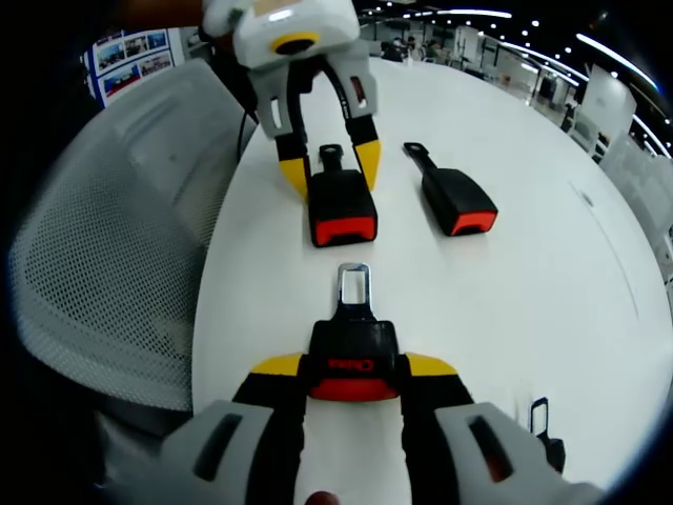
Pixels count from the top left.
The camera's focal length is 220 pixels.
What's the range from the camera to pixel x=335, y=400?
99 millimetres
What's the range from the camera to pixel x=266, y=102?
133 millimetres
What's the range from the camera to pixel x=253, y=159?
259 millimetres
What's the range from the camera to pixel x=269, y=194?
214 millimetres
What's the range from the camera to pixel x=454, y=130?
300 millimetres
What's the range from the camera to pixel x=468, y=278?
153 millimetres
